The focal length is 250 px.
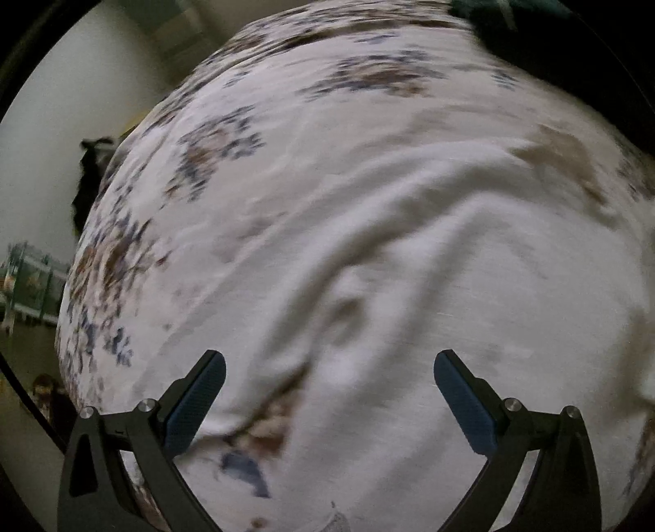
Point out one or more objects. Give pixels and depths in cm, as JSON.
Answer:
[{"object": "white knit garment", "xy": [450, 295], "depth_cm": 18.8}, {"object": "floral bedspread", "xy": [213, 156], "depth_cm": 33.0}]

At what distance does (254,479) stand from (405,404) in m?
0.165

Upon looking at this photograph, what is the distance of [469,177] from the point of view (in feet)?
0.697

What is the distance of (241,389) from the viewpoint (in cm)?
19.7

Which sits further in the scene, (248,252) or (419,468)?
(248,252)

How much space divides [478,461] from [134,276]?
47.7cm

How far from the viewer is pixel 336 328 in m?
0.198

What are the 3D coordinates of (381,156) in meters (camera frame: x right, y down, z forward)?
(0.054, -0.128, 0.243)

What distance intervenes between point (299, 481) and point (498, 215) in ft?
1.016

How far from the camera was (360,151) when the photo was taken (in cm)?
25.8

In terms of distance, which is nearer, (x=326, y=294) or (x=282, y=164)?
(x=326, y=294)

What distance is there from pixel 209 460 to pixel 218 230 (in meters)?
0.266

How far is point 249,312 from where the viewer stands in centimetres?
22.4

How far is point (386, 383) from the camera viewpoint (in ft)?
0.583

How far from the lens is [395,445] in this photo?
161 mm

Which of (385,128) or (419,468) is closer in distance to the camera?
(419,468)

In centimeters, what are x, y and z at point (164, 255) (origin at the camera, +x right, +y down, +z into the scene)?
(-22.8, -2.8, 28.6)

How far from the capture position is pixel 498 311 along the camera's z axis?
175mm
